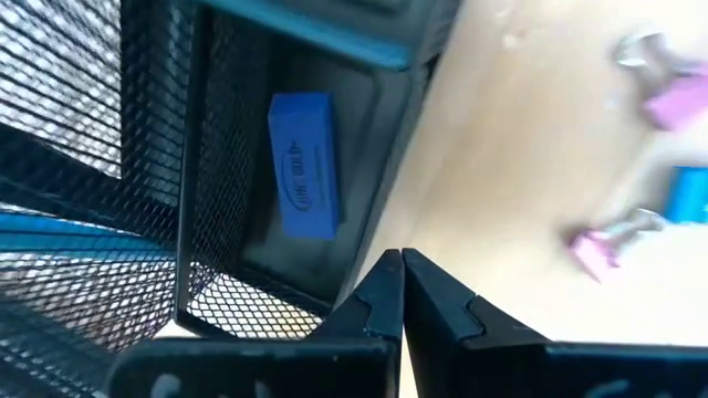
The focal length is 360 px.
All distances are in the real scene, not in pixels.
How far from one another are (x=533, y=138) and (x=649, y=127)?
2.9 cm

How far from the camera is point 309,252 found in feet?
0.469

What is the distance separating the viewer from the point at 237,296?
14.8 centimetres

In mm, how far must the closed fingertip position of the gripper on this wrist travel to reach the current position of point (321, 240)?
38

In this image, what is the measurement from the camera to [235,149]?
0.123 m

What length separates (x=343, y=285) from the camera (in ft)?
0.469

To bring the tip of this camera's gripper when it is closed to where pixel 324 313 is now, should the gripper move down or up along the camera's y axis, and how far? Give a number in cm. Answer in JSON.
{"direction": "down", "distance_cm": 2.7}

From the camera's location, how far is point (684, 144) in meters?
0.097

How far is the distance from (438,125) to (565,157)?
3.9cm

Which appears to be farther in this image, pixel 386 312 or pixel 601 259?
pixel 601 259

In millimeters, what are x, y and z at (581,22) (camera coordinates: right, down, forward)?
(59, -47, 93)

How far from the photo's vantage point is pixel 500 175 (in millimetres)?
112

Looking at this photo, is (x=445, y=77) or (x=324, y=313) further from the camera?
(x=324, y=313)

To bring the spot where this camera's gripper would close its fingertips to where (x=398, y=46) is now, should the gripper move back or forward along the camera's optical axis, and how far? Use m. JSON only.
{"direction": "back", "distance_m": 0.047}

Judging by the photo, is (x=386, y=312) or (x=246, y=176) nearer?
(x=386, y=312)

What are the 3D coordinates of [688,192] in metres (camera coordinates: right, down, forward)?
(0.090, -0.003, 0.096)

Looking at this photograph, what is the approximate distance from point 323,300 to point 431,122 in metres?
0.085

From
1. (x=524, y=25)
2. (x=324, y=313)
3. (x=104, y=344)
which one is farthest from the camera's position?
(x=104, y=344)

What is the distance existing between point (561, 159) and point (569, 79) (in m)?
0.023

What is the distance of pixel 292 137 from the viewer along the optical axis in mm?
119

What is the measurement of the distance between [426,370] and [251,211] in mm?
95

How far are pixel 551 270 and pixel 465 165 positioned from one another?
4.6 centimetres

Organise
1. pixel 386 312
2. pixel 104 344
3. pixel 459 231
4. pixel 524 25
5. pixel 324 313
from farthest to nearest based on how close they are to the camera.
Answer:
pixel 104 344
pixel 324 313
pixel 459 231
pixel 524 25
pixel 386 312

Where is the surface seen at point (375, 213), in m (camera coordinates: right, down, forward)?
(0.007, 0.004, 0.127)

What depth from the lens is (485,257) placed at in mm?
124

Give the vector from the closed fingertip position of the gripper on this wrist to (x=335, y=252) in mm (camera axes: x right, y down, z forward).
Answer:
(-18, 0, 30)

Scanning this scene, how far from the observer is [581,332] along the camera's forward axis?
12.4 cm
